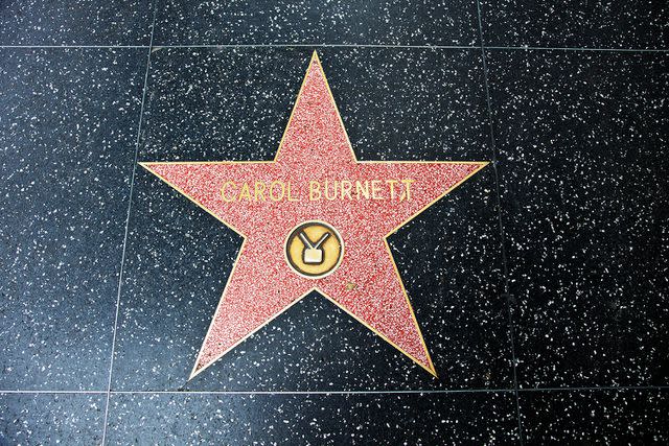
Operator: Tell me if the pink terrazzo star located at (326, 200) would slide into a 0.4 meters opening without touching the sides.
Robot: no
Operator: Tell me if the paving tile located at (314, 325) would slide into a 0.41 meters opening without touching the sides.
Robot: no
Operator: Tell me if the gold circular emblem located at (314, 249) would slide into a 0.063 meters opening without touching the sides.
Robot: no
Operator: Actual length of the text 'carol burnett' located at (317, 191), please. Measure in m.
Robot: It measures roughly 0.46 meters.
